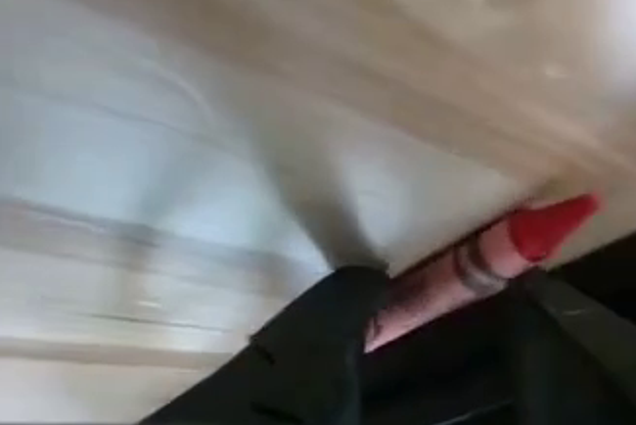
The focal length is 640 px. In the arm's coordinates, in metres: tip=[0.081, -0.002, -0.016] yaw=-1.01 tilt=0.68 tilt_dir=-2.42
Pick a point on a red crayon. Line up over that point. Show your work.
Red crayon: pixel (478, 259)
Where the gripper would land: (446, 298)
Gap right in the picture ≈ 0.004 m
Gap up in the picture ≈ 0.018 m
Picture right, in the arm's axes = (cos(yaw), sin(yaw)) = (cos(-1.01), sin(-1.01)) = (0.532, -0.847)
Picture up, in the arm's axes = (-sin(yaw), cos(yaw)) = (0.847, 0.532)
Move = gap right * picture right + gap up * picture up = 0.004 * (0.532, -0.847) + 0.018 * (0.847, 0.532) = (0.017, 0.006) m
Target = tip + move = (0.081, -0.002) + (0.017, 0.006) = (0.098, 0.004) m
Length of the move = sqrt(0.017^2 + 0.006^2) = 0.018 m
Lined up before the move (within 0.02 m)? 0.018 < 0.02, so yes
